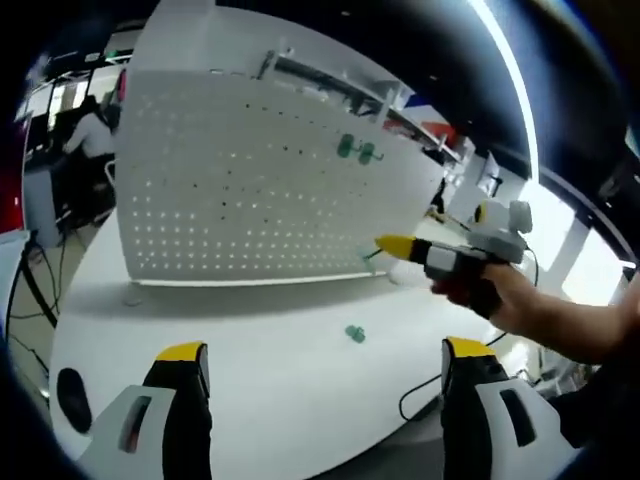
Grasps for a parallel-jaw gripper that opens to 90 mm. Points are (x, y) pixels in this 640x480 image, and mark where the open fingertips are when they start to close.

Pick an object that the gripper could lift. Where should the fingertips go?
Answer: [[346, 336], [366, 330]]

